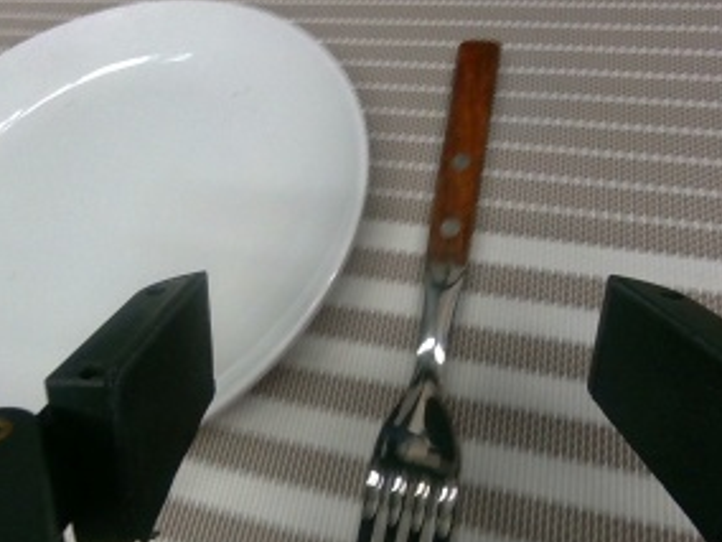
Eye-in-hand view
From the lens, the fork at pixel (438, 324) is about 17 cm away.
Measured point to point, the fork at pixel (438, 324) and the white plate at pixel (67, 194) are 15 cm apart.
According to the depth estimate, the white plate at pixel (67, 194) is 21 cm from the camera.
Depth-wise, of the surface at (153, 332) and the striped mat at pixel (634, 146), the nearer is the surface at (153, 332).
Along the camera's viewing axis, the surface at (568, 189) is 19 cm out.
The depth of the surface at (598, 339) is 10 cm.
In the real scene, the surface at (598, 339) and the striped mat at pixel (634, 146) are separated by 12 cm, point to point.
